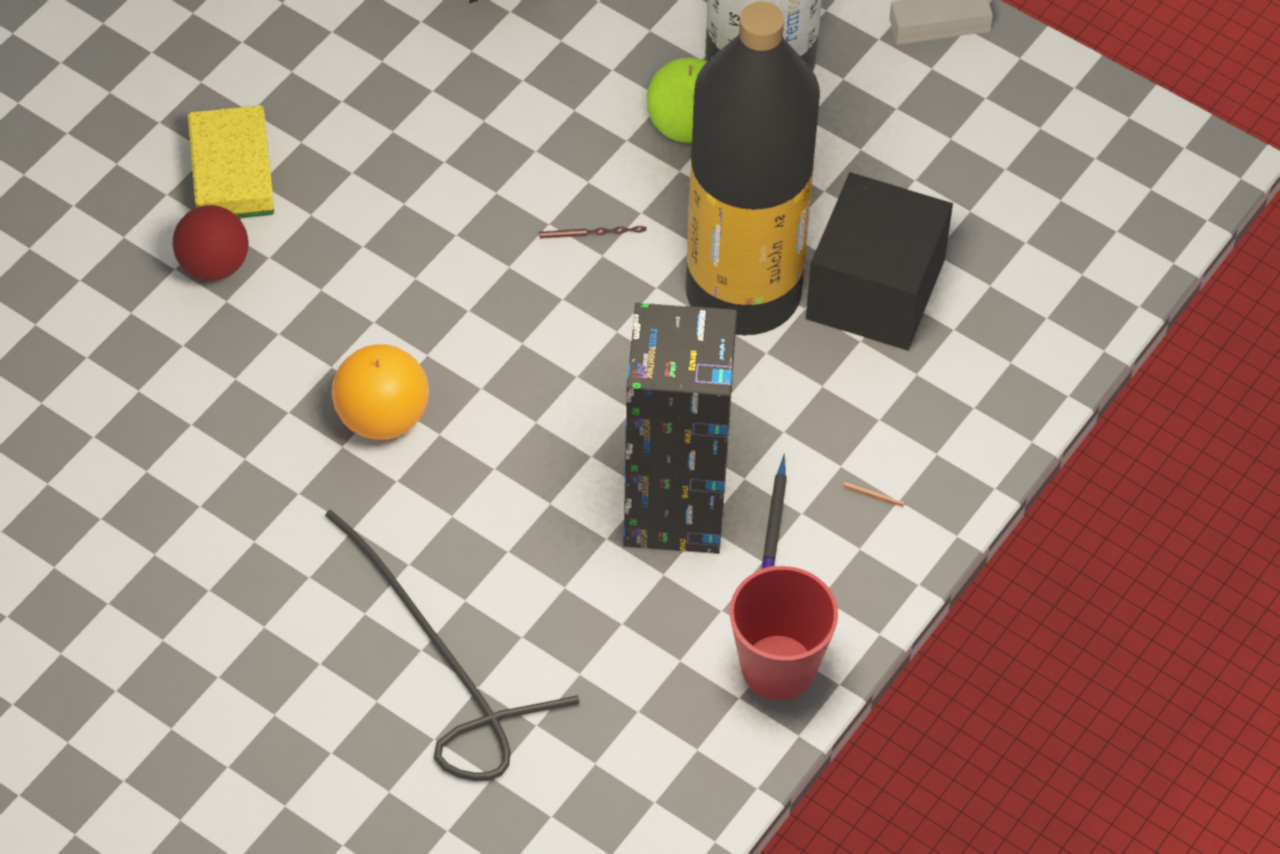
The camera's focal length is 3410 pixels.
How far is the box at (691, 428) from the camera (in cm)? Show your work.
Physical span ≈ 7.0 cm
Opposite edges: (626, 424), (728, 431)
Span in pixels = sqrt((728 - 626)^2 + (431 - 424)^2) = 102 px
Depth = focal length * physical span / span in pixels = 3410 * 7.0 / 102 = 234.0 cm
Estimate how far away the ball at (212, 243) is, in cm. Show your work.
Physical span ≈ 5.6 cm
Opposite edges: (172, 243), (248, 243)
Span in pixels = 248 - 172 = 76 px
Depth = focal length * physical span / span in pixels = 3410 * 5.6 / 76 = 251.3 cm
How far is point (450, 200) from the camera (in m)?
2.610
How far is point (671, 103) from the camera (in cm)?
260.0
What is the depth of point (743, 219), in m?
2.425
